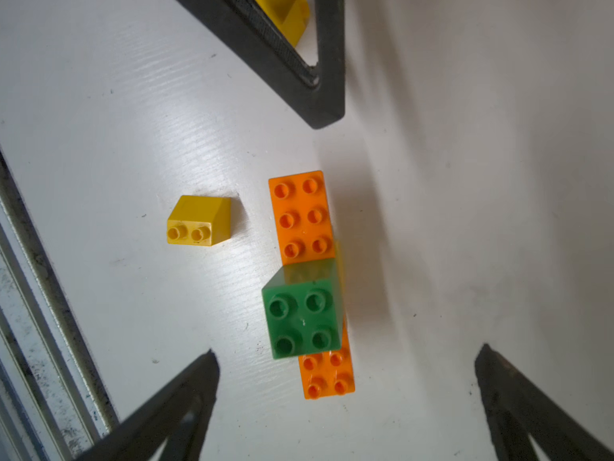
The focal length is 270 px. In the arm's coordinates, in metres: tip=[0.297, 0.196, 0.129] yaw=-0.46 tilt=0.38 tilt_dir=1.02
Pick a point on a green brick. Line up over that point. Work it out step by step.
Green brick: at (303, 314)
Where the gripper would land: (340, 334)
Gap right in the picture ~ -0.017 m
Gap up in the picture ~ 0.009 m
Picture right, in the arm's axes = (cos(yaw), sin(yaw)) = (cos(-0.46), sin(-0.46)) = (0.896, -0.444)
Picture up, in the arm's axes = (-sin(yaw), cos(yaw)) = (0.444, 0.896)
Move = gap right * picture right + gap up * picture up = -0.017 * (0.896, -0.444) + 0.009 * (0.444, 0.896) = (-0.011, 0.016) m
New position = tip + move = (0.297, 0.196) + (-0.011, 0.016) = (0.286, 0.212) m
Length of the move = sqrt((-0.011)**2 + 0.016**2) = 0.019 m
Lined up already (within 0.02 m)? 0.019 < 0.02, so yes
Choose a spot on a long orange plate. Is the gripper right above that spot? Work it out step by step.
Long orange plate: at (301, 215)
Where the gripper would land: (340, 334)
Gap right in the picture ~ -0.021 m
Gap up in the picture ~ 0.047 m
Picture right, in the arm's axes = (cos(yaw), sin(yaw)) = (cos(-0.46), sin(-0.46)) = (0.896, -0.444)
Picture up, in the arm's axes = (-sin(yaw), cos(yaw)) = (0.444, 0.896)
Move = gap right * picture right + gap up * picture up = -0.021 * (0.896, -0.444) + 0.047 * (0.444, 0.896) = (0.002, 0.051) m
New position = tip + move = (0.297, 0.196) + (0.002, 0.051) = (0.299, 0.247) m
Length of the move = sqrt(0.002**2 + 0.051**2) = 0.051 m
Lined up (within 0.02 m)? 0.051 >= 0.02, so no
